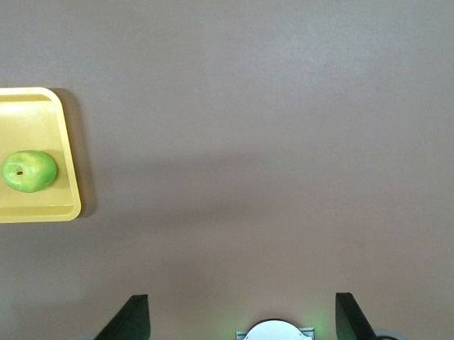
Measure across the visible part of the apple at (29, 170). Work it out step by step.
Actual size ~ 7.9 cm
Endpoints: (29, 150), (29, 192)
Size in pixels = 192 - 150 = 42 px
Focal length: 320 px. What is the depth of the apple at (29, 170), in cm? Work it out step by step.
Distance from the camera = focal length * actual size / size in pixels = 320 * 7.9 / 42 = 60.2 cm
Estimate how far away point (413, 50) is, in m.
0.58
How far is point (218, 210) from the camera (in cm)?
66.9
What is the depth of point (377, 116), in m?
0.61
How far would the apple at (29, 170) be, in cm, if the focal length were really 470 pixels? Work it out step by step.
Distance from the camera = focal length * actual size / size in pixels = 470 * 7.9 / 42 = 88.4 cm
